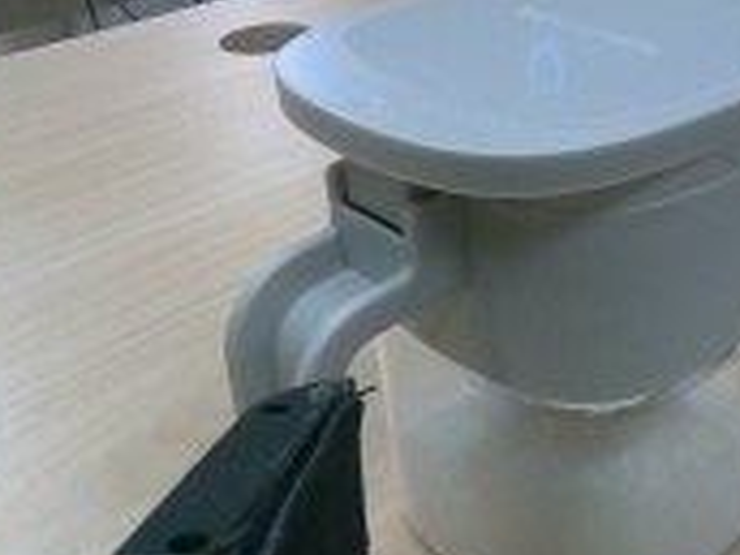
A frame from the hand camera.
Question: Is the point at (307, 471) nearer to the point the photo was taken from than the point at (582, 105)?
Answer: yes

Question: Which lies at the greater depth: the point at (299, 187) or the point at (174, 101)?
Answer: the point at (174, 101)

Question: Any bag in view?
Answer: no

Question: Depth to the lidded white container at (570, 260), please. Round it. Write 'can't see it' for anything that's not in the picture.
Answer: about 13 centimeters

